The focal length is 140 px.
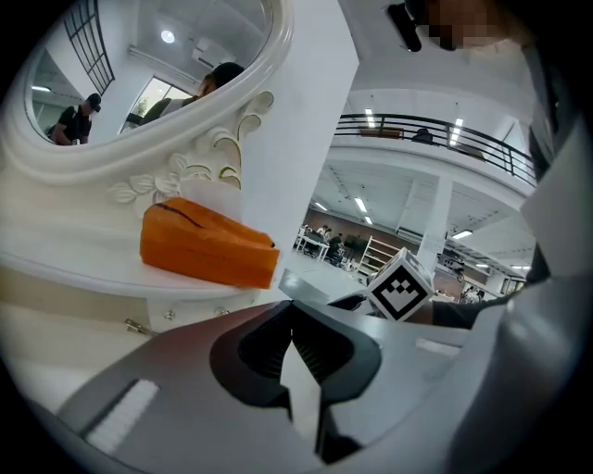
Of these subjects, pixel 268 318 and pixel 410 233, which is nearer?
pixel 268 318

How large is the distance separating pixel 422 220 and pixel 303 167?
4638mm

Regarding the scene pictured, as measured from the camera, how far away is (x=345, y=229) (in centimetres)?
471.1

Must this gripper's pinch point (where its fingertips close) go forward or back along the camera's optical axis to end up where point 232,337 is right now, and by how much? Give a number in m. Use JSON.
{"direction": "back", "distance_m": 0.054}

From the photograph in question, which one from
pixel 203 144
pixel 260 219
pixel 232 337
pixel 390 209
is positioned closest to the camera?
pixel 232 337

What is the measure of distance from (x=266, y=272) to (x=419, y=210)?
14.433ft

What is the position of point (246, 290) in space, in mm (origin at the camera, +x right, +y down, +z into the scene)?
(-59, 70, 168)

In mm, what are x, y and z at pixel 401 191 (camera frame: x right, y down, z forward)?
(2549, -1036, 2672)

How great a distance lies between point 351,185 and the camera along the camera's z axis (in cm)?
356.8

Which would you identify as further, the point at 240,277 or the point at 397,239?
the point at 397,239

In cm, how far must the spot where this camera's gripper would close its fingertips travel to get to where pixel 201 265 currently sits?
10.8

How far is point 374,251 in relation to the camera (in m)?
4.36

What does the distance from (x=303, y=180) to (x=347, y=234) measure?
4.67 metres

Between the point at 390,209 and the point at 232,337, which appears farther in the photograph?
the point at 390,209

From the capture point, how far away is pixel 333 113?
1.459ft

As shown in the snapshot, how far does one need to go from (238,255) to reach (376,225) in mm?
5221

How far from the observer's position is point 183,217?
0.403ft

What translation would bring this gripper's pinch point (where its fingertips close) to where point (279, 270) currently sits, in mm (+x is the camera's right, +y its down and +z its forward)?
(-56, 83, 421)

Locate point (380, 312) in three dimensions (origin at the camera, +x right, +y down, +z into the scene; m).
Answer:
(0.122, 0.106, 0.159)

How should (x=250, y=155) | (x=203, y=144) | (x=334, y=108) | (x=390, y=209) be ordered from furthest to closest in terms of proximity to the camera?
1. (x=390, y=209)
2. (x=334, y=108)
3. (x=250, y=155)
4. (x=203, y=144)

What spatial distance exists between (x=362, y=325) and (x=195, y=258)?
0.15 meters

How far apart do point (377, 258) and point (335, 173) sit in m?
3.10

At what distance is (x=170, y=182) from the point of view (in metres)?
0.16

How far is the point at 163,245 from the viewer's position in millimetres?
112

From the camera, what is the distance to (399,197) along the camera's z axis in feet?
9.78

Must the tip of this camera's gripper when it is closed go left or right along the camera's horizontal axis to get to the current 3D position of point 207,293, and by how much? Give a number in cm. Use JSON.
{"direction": "left", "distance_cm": 10.1}

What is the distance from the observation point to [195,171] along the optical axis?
0.595 feet
